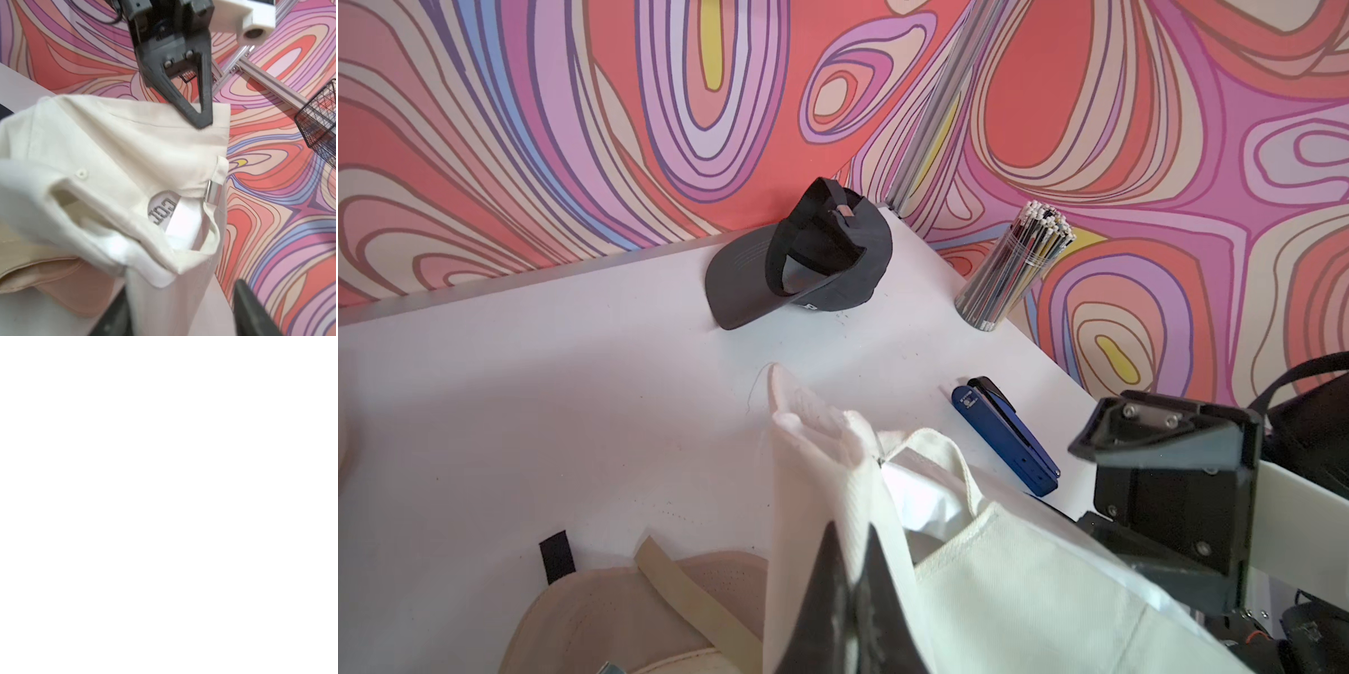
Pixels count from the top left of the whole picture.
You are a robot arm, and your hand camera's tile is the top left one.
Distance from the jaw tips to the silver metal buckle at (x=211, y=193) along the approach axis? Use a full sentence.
Along where the gripper points, the separation between its tips and the silver metal buckle at (x=211, y=193) is 4.2 in.
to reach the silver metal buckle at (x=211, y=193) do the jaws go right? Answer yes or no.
Yes.
